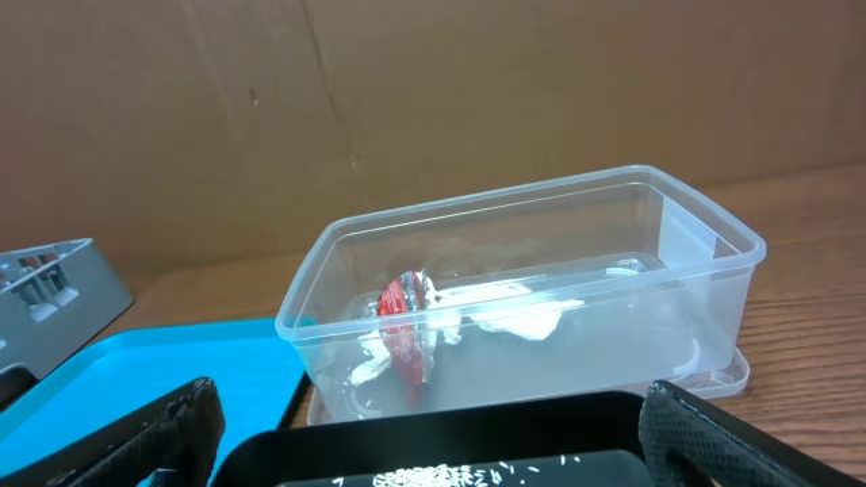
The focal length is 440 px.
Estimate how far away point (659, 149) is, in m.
0.567
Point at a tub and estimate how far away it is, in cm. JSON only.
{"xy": [678, 298], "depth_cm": 26.3}
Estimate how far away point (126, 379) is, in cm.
45.2
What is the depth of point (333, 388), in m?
0.308
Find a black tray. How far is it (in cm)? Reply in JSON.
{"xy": [460, 432], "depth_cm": 27.9}
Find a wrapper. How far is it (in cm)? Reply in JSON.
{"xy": [407, 329], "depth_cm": 27.2}
